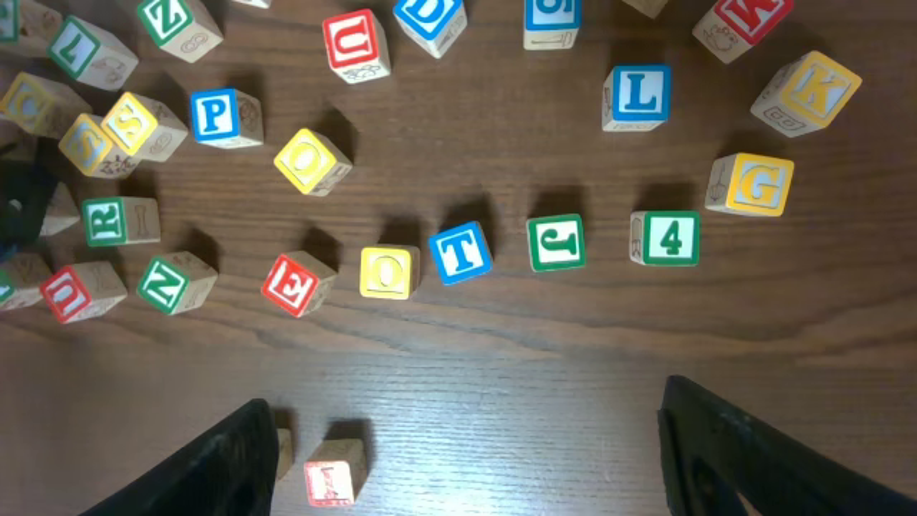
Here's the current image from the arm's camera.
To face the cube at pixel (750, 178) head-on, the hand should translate 6.3 inches to the right and 0.2 inches up.
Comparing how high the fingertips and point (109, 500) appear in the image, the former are higher.
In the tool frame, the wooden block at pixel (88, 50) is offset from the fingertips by 9.1 inches to the left, 2.7 inches up and 9.6 inches forward.
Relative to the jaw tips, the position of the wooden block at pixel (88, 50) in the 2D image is higher.
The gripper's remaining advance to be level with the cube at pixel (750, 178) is 6.8 inches.
